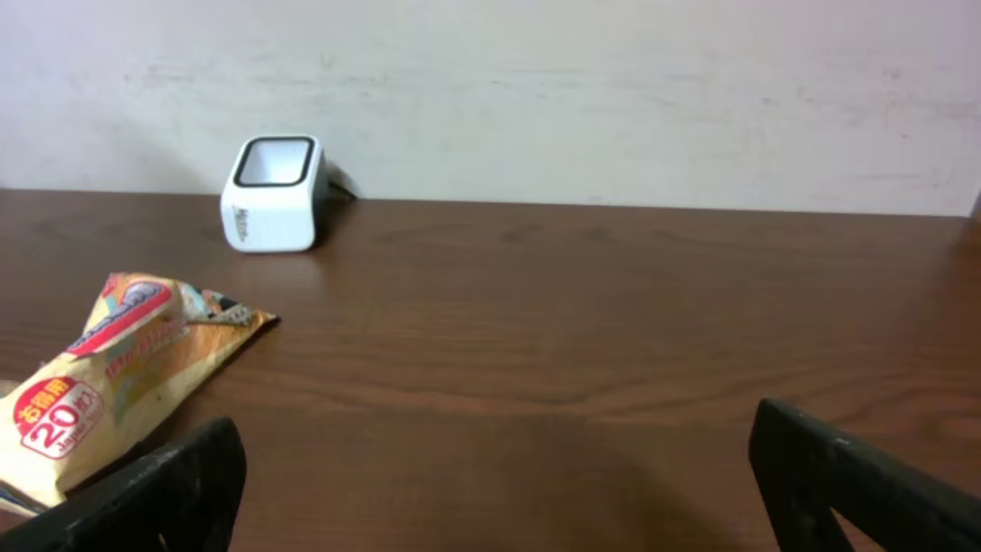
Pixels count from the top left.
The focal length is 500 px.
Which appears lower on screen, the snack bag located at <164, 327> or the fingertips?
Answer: The fingertips.
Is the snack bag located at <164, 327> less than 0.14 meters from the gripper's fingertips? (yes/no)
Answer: No.
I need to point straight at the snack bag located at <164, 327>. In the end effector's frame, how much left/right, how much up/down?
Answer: 0.200 meters left and 0.086 meters down.
